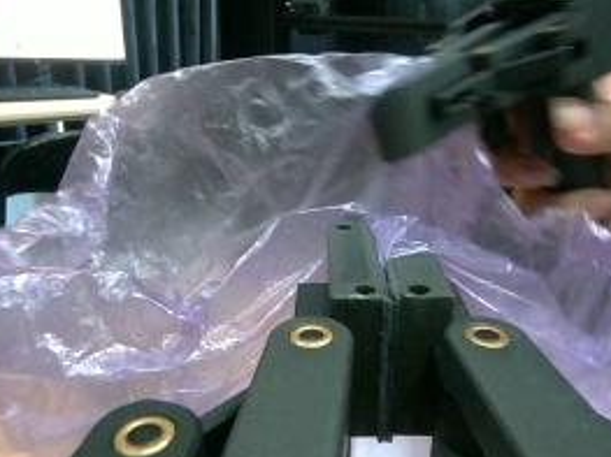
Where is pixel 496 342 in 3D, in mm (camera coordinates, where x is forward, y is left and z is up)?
(71, -27, -16)

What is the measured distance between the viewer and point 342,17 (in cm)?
152.0

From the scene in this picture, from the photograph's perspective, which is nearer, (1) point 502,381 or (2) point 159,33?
(1) point 502,381

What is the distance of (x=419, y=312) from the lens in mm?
79

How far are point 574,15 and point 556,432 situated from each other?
168 millimetres

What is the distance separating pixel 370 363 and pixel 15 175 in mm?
1114

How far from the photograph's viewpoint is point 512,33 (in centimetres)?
18.2

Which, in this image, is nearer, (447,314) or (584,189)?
(447,314)

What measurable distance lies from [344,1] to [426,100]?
161.1cm

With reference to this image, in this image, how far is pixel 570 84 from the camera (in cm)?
18.0

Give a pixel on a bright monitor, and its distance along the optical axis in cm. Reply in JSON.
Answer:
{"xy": [17, 5], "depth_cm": 163.4}

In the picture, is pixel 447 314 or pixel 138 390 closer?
pixel 447 314

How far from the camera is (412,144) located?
0.170 metres

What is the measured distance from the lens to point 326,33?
5.384 ft

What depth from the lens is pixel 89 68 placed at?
200.3cm

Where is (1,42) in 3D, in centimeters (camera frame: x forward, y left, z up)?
(164.4, 96.8, 59.2)

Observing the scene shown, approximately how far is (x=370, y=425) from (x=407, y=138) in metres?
0.109

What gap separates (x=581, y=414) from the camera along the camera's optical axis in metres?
0.055
